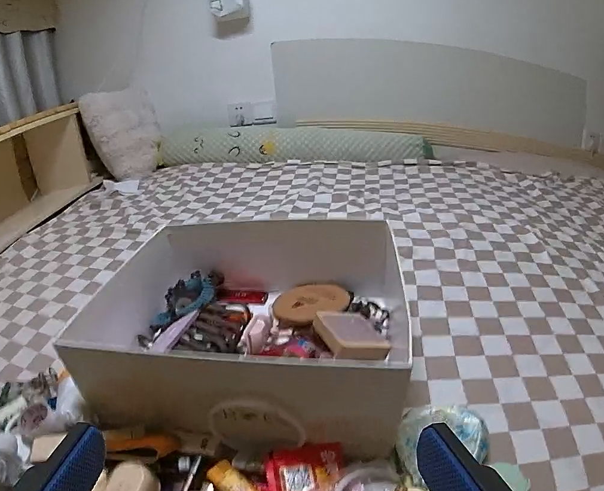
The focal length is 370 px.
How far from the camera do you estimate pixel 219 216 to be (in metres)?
0.80

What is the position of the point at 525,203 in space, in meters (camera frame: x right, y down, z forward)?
(0.560, -0.131, 0.807)

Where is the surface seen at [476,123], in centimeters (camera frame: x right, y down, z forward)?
(62.5, -46.1, 117.4)

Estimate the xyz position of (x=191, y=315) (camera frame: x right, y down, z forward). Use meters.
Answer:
(-0.130, 0.081, 0.417)

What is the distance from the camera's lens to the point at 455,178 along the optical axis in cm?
97.1

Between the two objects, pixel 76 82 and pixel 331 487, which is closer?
pixel 331 487

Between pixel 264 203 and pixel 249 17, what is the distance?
747 mm

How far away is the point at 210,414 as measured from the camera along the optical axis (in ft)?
0.86

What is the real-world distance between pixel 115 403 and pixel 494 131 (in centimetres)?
137.2

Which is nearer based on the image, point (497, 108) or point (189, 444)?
point (189, 444)

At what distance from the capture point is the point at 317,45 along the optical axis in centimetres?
112.8

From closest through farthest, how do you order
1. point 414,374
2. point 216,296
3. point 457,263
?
1. point 414,374
2. point 216,296
3. point 457,263

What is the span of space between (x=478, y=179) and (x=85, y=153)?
1213 mm

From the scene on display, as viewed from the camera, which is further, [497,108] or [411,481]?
[497,108]

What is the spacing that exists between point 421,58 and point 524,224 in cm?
71.2

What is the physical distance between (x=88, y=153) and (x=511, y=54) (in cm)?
148.6

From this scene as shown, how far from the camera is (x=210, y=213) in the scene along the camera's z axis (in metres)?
0.83

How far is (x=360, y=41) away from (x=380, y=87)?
175 mm

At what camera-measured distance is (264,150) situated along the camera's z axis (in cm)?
117.5

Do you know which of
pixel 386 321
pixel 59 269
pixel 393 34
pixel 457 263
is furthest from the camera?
pixel 393 34

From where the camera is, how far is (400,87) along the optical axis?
1.16 metres

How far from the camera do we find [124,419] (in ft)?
0.98

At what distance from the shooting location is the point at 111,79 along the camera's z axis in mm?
1225
